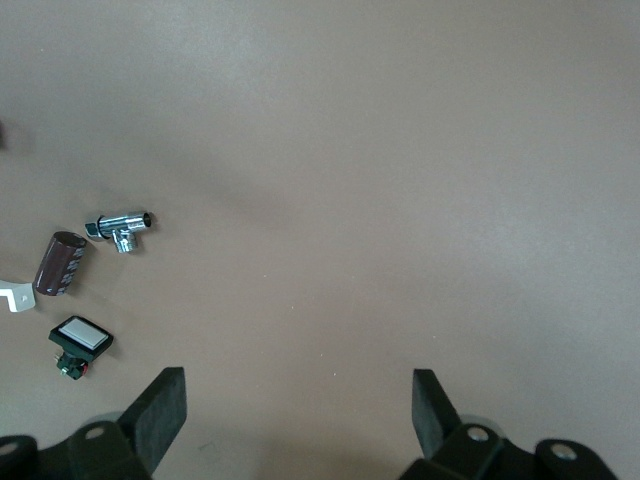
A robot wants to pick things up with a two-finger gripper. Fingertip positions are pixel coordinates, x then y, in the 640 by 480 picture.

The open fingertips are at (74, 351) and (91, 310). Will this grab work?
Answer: Yes

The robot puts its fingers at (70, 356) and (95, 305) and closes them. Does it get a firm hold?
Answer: Yes

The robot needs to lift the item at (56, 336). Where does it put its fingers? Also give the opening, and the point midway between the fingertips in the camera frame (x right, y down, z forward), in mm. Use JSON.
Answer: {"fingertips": [[56, 319], [121, 346]], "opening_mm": 75, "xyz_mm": [-249, 95, 409]}

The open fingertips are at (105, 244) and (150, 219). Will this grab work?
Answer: No

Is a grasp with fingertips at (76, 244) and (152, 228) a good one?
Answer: No

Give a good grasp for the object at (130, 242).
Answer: [[120, 204], [133, 259]]

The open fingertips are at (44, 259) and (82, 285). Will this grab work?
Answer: Yes

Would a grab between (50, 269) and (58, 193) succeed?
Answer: No

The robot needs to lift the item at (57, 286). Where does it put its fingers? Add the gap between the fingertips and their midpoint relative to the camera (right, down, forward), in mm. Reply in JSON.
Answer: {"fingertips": [[62, 297], [73, 224]], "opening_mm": 82, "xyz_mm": [-263, 18, 396]}

